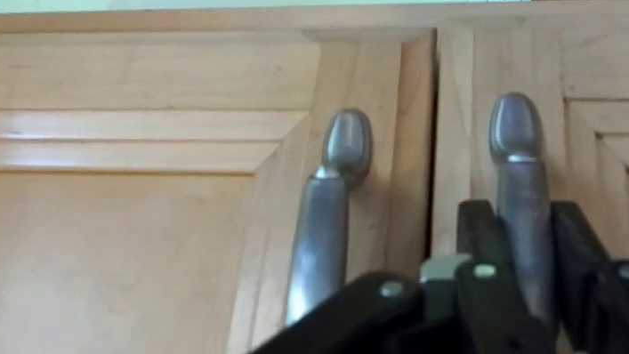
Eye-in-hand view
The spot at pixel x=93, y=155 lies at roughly 9.4 inches from the camera.
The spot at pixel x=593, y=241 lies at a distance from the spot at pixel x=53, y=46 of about 8.1 inches.
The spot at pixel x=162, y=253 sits 8.6 inches from the camera.
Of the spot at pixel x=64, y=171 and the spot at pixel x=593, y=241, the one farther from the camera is the spot at pixel x=64, y=171.
